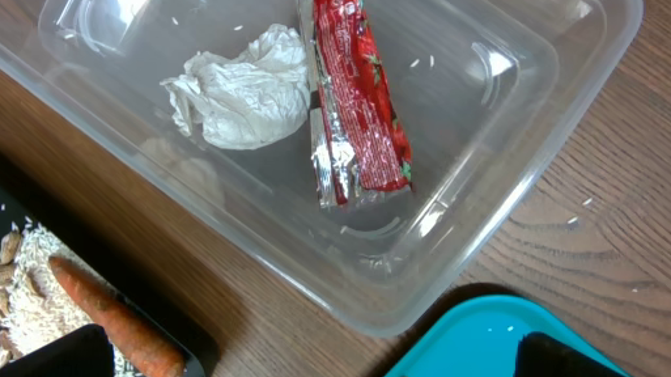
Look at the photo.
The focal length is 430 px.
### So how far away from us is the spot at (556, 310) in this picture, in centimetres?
I'd estimate 28.5 centimetres.

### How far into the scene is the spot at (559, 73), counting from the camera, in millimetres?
Roughly 279 millimetres.

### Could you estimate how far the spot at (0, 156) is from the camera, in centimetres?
31.7 centimetres.

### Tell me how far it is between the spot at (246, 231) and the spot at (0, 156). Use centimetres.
Best guess: 20.8 centimetres.

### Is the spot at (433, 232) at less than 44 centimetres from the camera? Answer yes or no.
yes

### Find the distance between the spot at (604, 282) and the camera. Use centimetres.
The camera is 28.3 centimetres from the spot at (604, 282).

